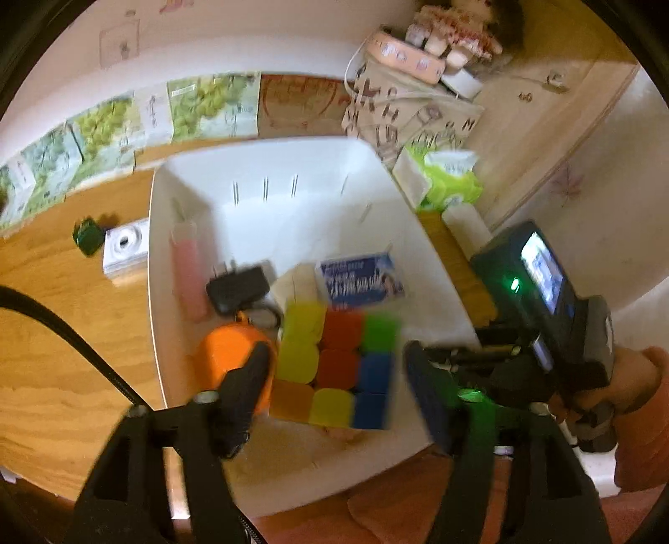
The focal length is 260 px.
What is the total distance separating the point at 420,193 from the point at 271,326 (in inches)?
11.06

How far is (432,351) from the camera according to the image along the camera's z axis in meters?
0.234

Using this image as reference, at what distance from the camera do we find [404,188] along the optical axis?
389mm

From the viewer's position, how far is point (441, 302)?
22.9cm

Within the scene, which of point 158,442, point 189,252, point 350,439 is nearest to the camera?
point 158,442

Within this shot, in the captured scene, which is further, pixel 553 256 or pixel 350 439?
pixel 350 439

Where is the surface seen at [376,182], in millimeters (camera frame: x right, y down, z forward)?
(49, -113, 282)

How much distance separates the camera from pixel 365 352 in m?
0.107

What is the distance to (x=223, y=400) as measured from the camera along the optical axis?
73 millimetres

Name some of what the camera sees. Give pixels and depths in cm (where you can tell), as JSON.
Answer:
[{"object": "white bin", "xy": [156, 251], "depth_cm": 17.7}, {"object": "pink sleeve", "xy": [642, 443]}, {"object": "multicoloured puzzle cube", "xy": [335, 364], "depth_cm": 10.4}]

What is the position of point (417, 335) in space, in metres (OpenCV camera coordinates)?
(0.087, 0.059, 0.260)

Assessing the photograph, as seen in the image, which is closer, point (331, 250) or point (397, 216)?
point (397, 216)

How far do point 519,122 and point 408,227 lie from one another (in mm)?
291

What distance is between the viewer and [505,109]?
282 mm

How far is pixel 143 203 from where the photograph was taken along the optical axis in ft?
0.883

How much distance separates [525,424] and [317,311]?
9.4cm

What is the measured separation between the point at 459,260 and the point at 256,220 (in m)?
0.297

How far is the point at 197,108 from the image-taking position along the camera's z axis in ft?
1.047
